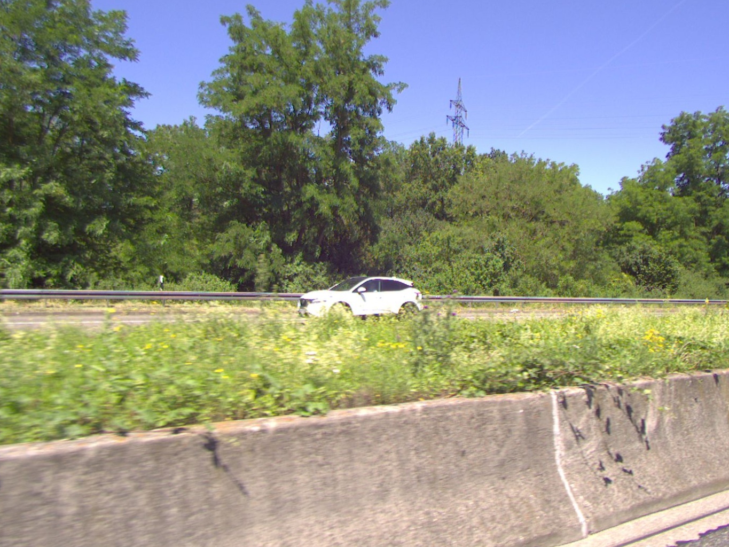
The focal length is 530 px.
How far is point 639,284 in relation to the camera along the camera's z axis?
4531 cm

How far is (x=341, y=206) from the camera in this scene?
27.1 metres

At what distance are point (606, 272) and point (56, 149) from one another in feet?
128

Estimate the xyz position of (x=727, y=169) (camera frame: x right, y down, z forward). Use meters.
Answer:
(34.64, -9.57, 50.71)

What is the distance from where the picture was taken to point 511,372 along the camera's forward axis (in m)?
3.42

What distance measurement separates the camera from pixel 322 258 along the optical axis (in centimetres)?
2746

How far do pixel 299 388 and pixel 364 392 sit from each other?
0.43m

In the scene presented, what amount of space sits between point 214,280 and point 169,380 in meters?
23.4

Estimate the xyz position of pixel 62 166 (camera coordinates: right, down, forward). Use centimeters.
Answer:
(-1288, -437, 2237)

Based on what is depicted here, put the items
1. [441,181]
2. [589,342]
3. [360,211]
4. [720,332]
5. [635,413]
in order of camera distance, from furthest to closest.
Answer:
[441,181], [360,211], [720,332], [589,342], [635,413]

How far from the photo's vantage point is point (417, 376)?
3170mm

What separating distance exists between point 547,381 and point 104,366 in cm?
282

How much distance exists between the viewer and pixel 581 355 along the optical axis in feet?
12.4

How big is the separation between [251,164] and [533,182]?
2262cm

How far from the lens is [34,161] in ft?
72.0

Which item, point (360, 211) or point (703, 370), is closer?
point (703, 370)

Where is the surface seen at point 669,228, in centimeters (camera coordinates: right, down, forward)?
(3181, -450, 5513)

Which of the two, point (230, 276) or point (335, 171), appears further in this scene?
point (230, 276)

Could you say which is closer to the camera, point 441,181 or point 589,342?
point 589,342

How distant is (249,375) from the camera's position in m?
2.77

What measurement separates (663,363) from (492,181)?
36470 millimetres

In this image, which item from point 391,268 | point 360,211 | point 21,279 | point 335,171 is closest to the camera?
point 21,279

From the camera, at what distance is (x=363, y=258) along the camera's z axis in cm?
3035
